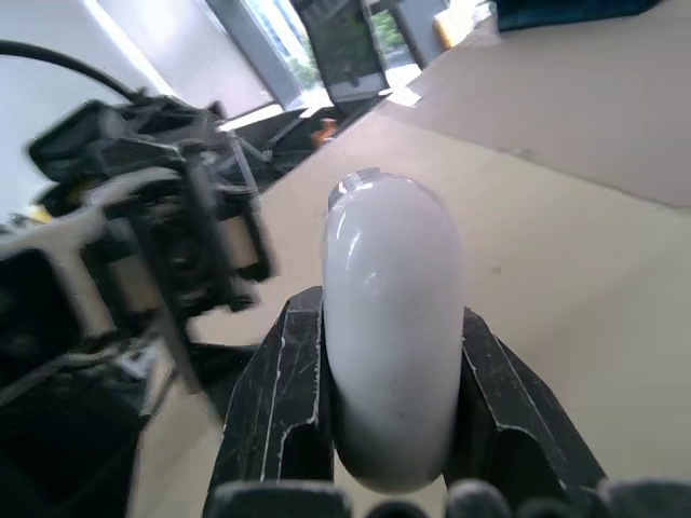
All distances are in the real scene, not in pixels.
### Please compute the straight-line distance between the spot at (362, 214) and the spot at (414, 198). A rough figure will do.
roughly 1 cm

### If I'm looking through this camera, how far away is the spot at (450, 321)? A rough figure will do.
roughly 6 cm

### what depth is the spot at (448, 250) at
A rough figure will do.
roughly 6 cm

### Camera-to-spot at (415, 297) range? A rough figure will do.
roughly 6 cm

### Less than 5 cm between the lens and the spot at (362, 214)?
no

### Say the depth of the spot at (40, 317). A rough figure will do.
roughly 14 cm

### does the spot at (342, 360) sit further than 8.1 cm away from the lens
no

